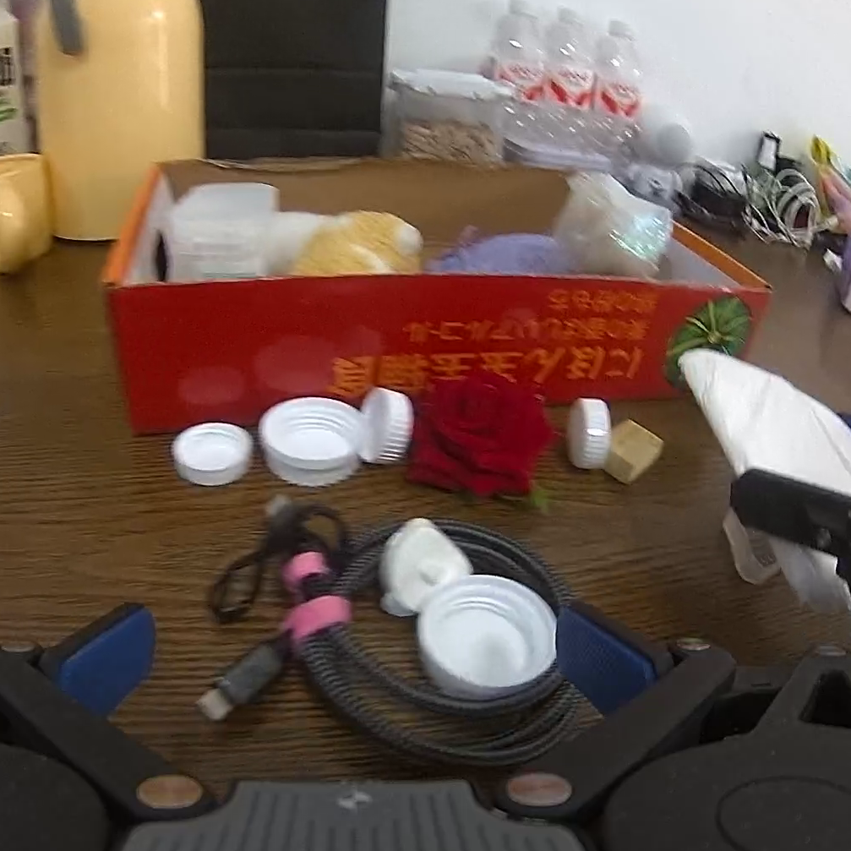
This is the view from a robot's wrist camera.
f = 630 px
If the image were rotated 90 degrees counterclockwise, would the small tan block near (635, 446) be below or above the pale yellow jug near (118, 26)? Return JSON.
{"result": "above"}
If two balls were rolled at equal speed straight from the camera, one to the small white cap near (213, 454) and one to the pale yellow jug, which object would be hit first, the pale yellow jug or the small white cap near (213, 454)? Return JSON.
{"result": "the small white cap"}
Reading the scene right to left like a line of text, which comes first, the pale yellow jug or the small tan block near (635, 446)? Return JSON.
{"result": "the small tan block"}
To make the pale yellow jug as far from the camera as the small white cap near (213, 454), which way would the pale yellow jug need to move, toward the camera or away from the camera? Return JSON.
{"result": "toward the camera"}
